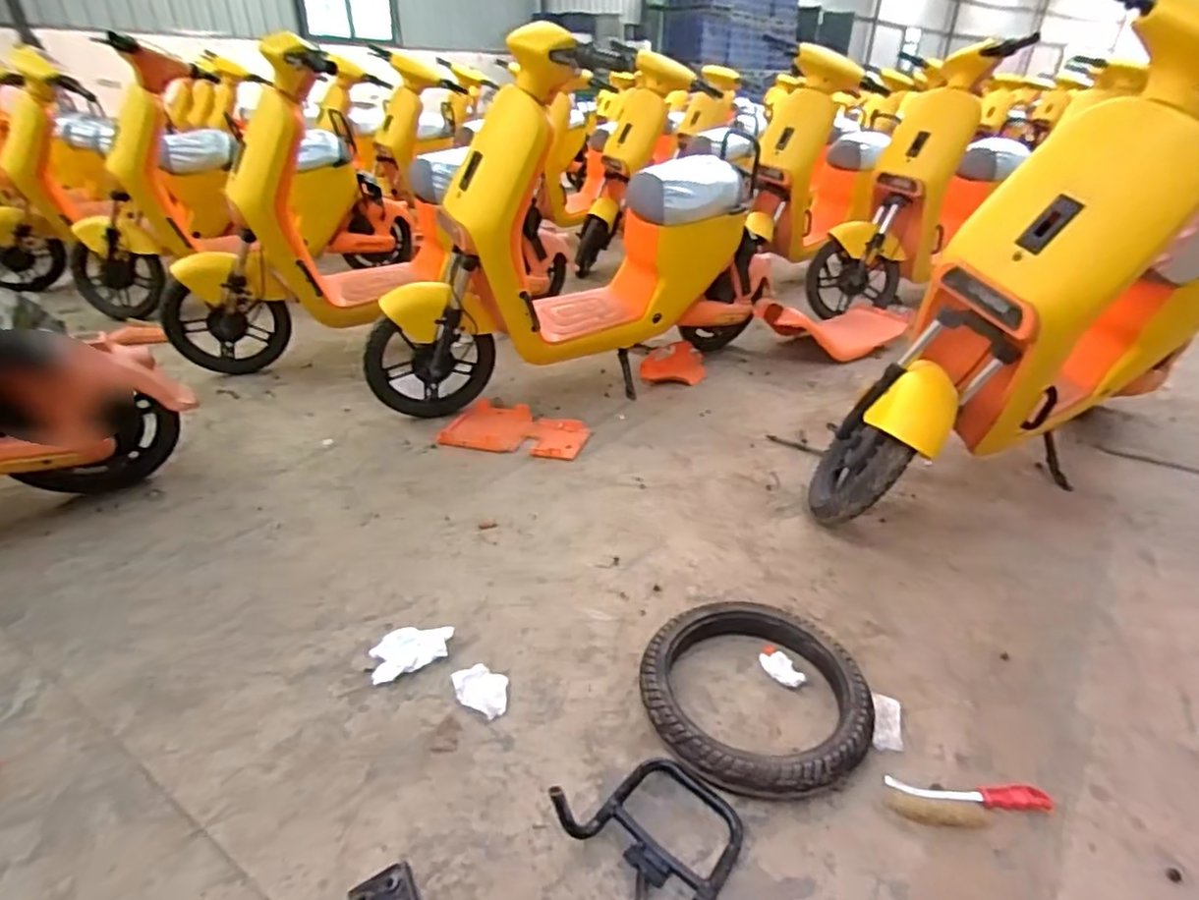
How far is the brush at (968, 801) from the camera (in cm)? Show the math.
Opposite edges: (888, 796), (1053, 809)
True size across the line of sight: about 23.4 cm
Size in the image = sqrt((1053 - 888)^2 + (809 - 796)^2) = 166 px
Focal length: about 630 px
Distance from the camera = focal length * true size / size in the image = 630 * 23.4 / 166 = 88.8 cm
